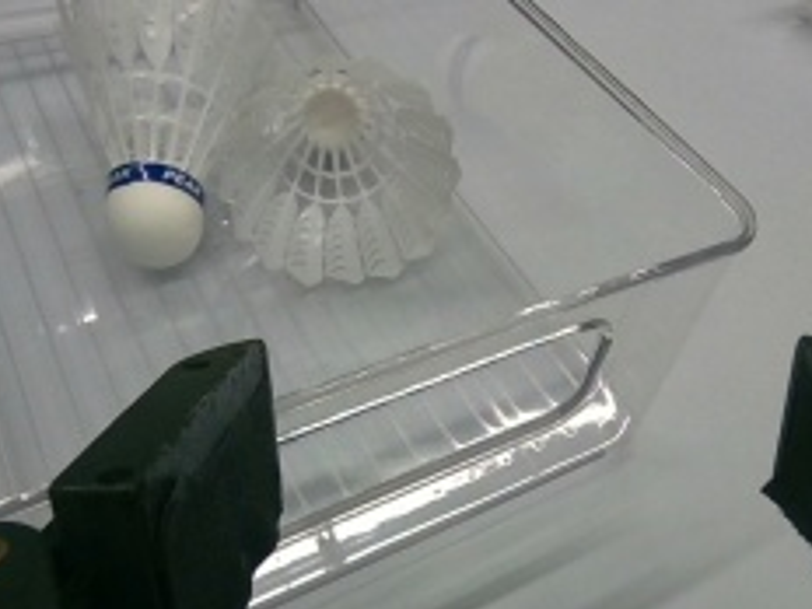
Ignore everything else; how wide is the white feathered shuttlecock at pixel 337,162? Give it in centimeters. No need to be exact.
7 cm

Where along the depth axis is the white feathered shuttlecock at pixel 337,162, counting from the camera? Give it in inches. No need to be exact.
10 in

